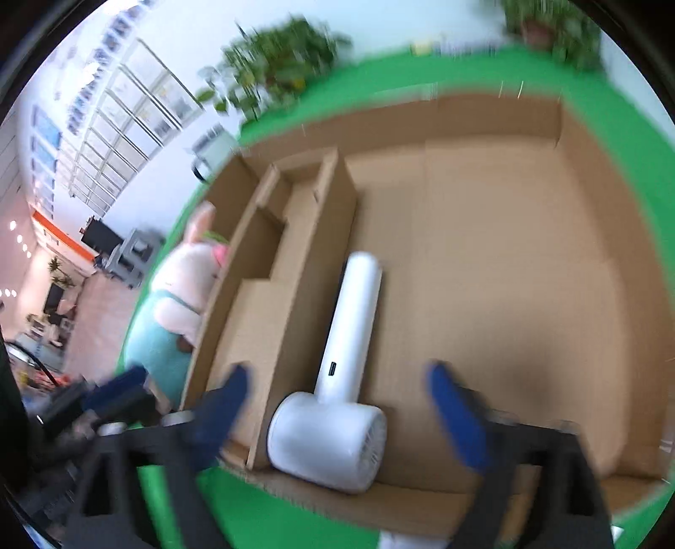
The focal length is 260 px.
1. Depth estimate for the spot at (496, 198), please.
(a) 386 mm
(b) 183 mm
b
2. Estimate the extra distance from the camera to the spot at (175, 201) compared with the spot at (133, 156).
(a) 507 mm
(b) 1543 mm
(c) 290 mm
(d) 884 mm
a
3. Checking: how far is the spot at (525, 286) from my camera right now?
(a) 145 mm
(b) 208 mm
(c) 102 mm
a
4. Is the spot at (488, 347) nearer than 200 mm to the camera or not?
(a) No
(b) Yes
b
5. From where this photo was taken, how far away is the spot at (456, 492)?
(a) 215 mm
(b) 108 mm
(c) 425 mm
b
